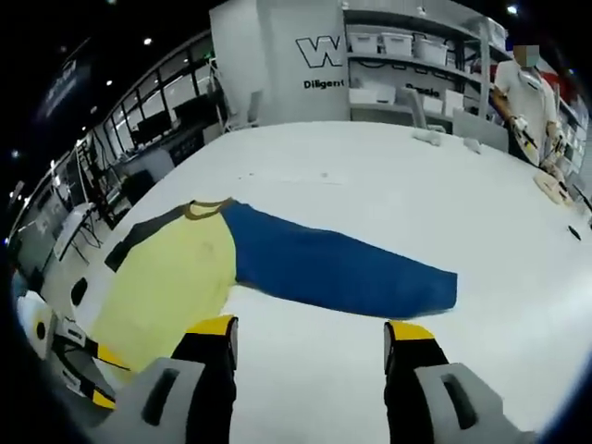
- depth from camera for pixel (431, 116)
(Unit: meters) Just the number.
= 1.377
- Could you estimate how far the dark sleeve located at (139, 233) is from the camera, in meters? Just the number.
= 0.382
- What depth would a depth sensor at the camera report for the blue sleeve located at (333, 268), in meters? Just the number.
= 0.261
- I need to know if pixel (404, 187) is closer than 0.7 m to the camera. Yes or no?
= yes
